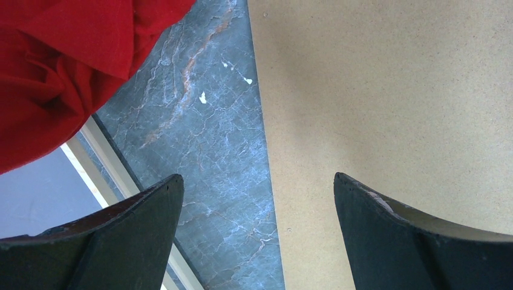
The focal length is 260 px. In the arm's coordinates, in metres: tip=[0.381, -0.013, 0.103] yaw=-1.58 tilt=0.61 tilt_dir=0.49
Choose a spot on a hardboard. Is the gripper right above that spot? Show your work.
Hardboard: pixel (385, 72)
Going straight down, the gripper lands at: (289, 133)
Offset right in the image ~ 0.070 m
Offset up in the image ~ 0.054 m
Image right, in the arm's axes = (cos(yaw), sin(yaw)) = (cos(-1.58), sin(-1.58)) = (-0.009, -1.000)
Image up, in the arm's axes = (-sin(yaw), cos(yaw)) = (1.000, -0.009)
Move = offset right * image right + offset up * image up = 0.070 * (-0.009, -1.000) + 0.054 * (1.000, -0.009) = (0.053, -0.070) m
New position = tip + move = (0.381, -0.013) + (0.053, -0.070) = (0.434, -0.083) m
Distance to move = sqrt(0.053**2 + (-0.070)**2) = 0.088 m
Lined up (within 0.02 m)? 0.088 >= 0.02, so no
